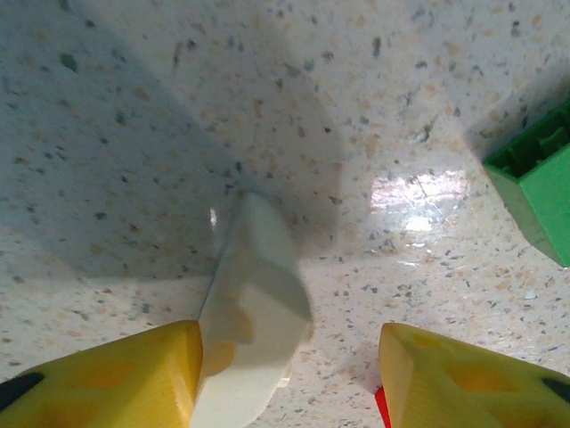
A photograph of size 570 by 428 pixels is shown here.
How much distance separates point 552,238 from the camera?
0.097m

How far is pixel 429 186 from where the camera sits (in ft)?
0.338

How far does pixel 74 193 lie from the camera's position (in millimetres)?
94

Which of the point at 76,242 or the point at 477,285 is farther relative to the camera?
the point at 477,285

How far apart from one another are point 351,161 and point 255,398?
0.068 m

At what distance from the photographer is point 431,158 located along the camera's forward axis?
9.9cm

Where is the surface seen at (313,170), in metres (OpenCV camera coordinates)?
(0.008, -0.012, 0.097)

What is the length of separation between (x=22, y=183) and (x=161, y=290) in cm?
4.9

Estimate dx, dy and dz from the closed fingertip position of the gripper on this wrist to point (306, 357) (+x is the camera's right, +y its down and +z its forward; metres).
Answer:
(0.007, 0.020, 0.037)

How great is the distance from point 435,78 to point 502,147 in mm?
30

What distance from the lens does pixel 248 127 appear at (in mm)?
90

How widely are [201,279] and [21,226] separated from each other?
0.173ft

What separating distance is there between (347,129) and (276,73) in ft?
0.078

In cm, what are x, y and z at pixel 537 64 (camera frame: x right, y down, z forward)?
(6.6, -3.9, 9.0)

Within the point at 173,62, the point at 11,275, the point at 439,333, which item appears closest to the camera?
the point at 173,62

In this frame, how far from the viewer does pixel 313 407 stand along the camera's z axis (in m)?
0.144

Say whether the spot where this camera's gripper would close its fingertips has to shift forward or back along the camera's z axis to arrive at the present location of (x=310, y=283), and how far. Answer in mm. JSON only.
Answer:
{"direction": "forward", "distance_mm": 22}

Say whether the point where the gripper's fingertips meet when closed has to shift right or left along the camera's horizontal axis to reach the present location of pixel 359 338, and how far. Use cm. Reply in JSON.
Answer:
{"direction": "right", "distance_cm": 2.6}

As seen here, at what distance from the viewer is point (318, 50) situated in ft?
0.274

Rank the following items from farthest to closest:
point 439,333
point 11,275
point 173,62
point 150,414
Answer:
1. point 439,333
2. point 11,275
3. point 173,62
4. point 150,414

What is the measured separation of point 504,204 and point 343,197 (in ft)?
0.172

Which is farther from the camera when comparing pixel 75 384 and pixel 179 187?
pixel 179 187

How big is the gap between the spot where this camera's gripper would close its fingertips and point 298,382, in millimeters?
55

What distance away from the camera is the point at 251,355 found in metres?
0.083

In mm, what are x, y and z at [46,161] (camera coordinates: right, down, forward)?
(-62, -13, 90)

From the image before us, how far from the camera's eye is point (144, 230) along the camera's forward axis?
0.332 feet

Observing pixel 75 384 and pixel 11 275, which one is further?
pixel 11 275
